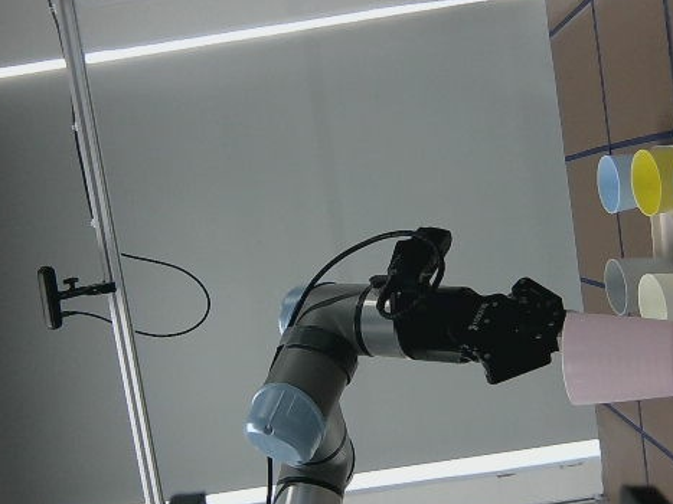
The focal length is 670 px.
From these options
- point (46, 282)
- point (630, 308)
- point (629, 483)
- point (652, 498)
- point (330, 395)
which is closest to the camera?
point (652, 498)

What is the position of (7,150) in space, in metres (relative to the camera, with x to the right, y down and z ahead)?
(-1.166, -0.361, 2.427)

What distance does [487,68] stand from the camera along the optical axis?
233.9 centimetres

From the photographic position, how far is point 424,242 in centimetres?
63.5

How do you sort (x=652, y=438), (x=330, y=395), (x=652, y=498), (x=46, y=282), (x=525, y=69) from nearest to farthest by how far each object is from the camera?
(x=652, y=498) < (x=330, y=395) < (x=652, y=438) < (x=46, y=282) < (x=525, y=69)

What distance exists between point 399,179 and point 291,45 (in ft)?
2.003

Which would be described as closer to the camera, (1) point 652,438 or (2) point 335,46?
(1) point 652,438

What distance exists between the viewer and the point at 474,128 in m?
2.358

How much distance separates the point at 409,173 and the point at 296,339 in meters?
1.784

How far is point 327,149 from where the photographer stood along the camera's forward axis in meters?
2.424

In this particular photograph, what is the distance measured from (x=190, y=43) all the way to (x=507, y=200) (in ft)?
4.131

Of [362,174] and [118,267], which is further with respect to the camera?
[362,174]

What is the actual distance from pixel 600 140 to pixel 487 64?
1332 millimetres

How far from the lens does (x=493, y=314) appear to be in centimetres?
63.4

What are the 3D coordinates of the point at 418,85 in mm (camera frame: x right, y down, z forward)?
(290, -587, 2365)

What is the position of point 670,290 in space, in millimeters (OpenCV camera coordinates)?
(383, 44, 755)

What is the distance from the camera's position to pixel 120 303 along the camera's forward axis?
1.377 metres

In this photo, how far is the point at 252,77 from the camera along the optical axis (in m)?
2.425

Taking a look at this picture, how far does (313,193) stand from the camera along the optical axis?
2444mm

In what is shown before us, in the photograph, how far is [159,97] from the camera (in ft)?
8.083

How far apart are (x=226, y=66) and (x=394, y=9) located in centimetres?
62.5

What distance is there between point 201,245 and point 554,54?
1567 millimetres

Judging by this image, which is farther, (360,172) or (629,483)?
(360,172)
